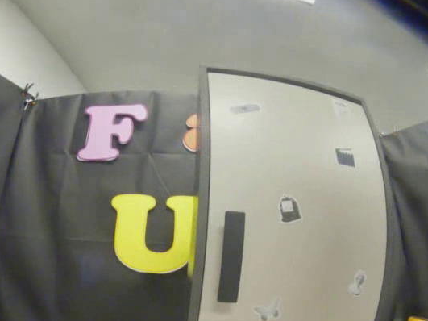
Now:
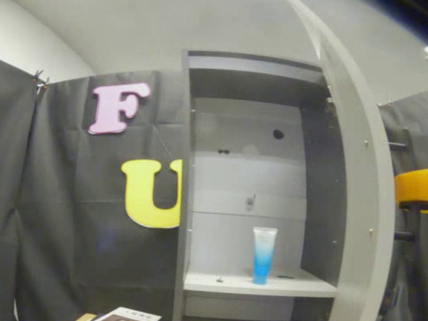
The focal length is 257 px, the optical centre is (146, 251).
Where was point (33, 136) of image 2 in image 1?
[16, 159]
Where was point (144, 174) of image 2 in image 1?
[137, 211]
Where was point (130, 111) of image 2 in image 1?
[124, 137]
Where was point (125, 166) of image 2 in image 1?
[115, 200]
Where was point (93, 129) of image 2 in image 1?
[81, 155]
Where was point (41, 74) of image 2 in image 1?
[31, 88]
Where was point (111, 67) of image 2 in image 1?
[106, 84]
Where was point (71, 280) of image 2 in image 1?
out of view
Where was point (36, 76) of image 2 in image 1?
[26, 89]
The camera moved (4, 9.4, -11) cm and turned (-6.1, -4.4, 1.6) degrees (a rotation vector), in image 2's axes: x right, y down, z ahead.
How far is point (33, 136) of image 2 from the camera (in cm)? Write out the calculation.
Same point in image 1: (16, 159)
Lens distortion: too large to triangulate
Estimated depth ~ 113.1 cm
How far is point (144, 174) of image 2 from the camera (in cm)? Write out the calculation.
Same point in image 1: (137, 211)
Lens distortion: too large to triangulate
Estimated depth ~ 107.8 cm
